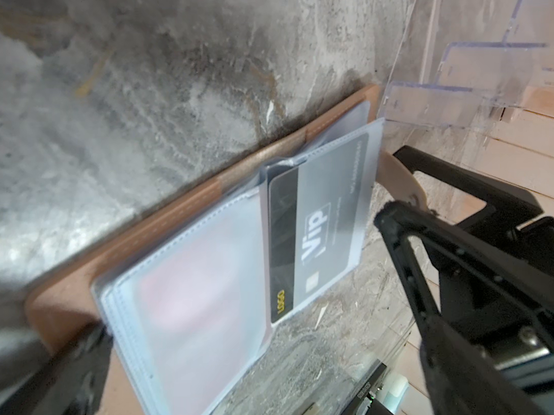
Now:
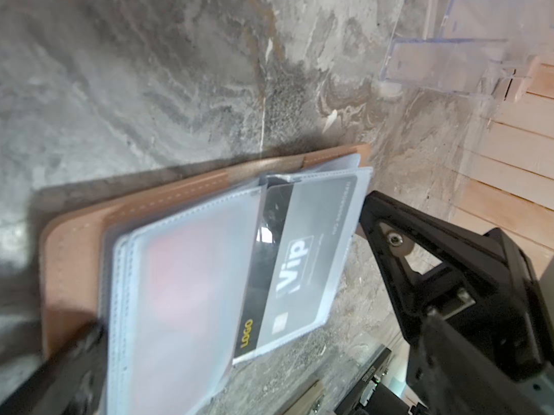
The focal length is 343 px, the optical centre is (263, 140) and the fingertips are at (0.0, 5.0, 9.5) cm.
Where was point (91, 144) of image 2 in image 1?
[99, 222]
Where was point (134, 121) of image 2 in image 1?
[140, 195]
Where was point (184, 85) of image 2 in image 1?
[188, 156]
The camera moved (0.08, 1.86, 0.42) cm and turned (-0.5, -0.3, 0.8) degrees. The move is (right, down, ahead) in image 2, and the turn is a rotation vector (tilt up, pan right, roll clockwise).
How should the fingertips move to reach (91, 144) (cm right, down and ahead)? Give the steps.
In image 1: (99, 222)
Lens distortion: small
Without the rotation = (99, 222) rotated by (0.5, 0.3, -0.8) degrees = (103, 221)
Disparity in y = 221 - 144 = 77 px
Pixels from centre = 221 - 140 = 81 px
Depth = (focal length * move down - pixels from centre * move ahead) / disparity = (343 * 1.86 - 81 * 0.42) / 77 = (637.98 - 34.02) / 77 = 603.96 / 77 = 7.8 cm
Right of the camera = (x - centre x) * depth / focal length = (91 - 263) * 7.8 / 343 = -3.9 cm
Down from the camera = (y - centre y) * depth / focal length = (144 - 140) * 7.8 / 343 = 0.1 cm
Offset = (right, down, depth) - fingertips = (-3.9, 0.1, 7.8) - (0.0, 5.0, 9.5) = (-3.9, -4.9, -1.7) cm
Is that point where the fingertips would close? no
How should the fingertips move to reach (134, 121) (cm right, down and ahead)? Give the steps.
In image 1: (140, 195)
Lens distortion: small
Without the rotation = (140, 195) rotated by (0.5, 0.3, -0.8) degrees = (143, 194)
Disparity in y = 194 - 121 = 73 px
Pixels from centre = 194 - 140 = 54 px
Depth = (focal length * move down - pixels from centre * move ahead) / disparity = (343 * 1.86 - 54 * 0.42) / 73 = (637.98 - 22.68) / 73 = 615.3 / 73 = 8.4 cm
Right of the camera = (x - centre x) * depth / focal length = (134 - 263) * 8.4 / 343 = -3.2 cm
Down from the camera = (y - centre y) * depth / focal length = (121 - 140) * 8.4 / 343 = -0.5 cm
Offset = (right, down, depth) - fingertips = (-3.2, -0.5, 8.4) - (0.0, 5.0, 9.5) = (-3.2, -5.5, -1.1) cm
Is that point where the fingertips would close? no
